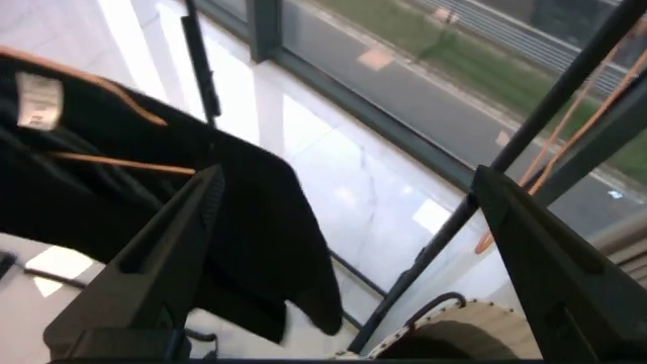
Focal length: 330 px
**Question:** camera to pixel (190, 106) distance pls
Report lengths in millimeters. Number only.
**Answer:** 1618

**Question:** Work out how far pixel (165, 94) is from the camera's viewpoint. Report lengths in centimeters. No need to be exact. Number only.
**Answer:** 165

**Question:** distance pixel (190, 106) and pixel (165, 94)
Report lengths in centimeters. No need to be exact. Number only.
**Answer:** 17

